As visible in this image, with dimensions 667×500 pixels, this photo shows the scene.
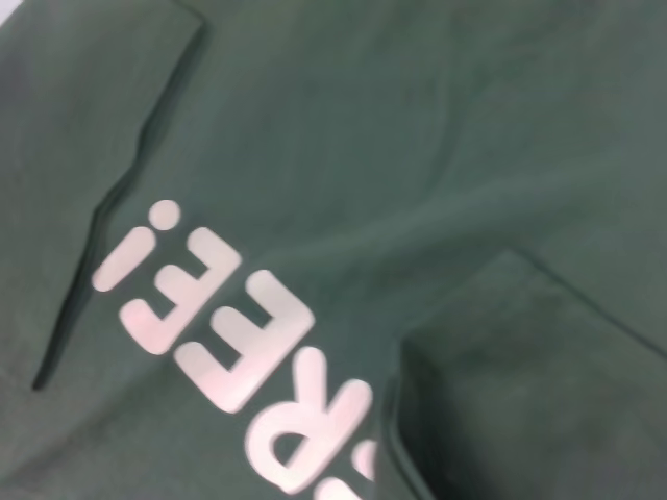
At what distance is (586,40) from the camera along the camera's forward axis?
0.249 metres

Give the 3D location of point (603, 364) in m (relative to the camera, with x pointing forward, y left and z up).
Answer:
(0.218, -0.090, -0.038)

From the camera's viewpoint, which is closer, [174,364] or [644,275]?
[644,275]

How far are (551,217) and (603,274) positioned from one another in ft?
0.090

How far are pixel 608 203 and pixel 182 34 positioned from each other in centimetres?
20.3

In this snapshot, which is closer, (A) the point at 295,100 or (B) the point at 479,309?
(B) the point at 479,309

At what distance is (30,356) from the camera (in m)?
0.277

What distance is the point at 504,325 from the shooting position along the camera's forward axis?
0.230 metres

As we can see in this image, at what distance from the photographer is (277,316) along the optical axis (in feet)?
0.835

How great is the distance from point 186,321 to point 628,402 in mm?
170

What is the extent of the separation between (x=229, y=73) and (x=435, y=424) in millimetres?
180

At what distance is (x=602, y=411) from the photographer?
21.4 cm

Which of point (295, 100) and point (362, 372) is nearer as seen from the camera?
point (362, 372)

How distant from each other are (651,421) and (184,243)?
0.191m

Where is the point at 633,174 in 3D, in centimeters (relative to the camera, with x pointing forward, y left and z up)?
(23.1, -10.6, 2.8)

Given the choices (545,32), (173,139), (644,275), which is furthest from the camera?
(173,139)

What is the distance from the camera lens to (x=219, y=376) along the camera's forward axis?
255 mm

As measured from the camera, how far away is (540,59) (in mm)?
252

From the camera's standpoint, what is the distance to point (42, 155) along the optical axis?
0.973 ft

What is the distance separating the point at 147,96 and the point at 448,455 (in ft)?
0.673

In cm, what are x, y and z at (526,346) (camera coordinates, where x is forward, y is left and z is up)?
(22.6, -6.7, -3.4)

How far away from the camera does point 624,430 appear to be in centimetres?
21.1

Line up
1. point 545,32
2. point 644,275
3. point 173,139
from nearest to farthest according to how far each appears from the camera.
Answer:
point 644,275
point 545,32
point 173,139
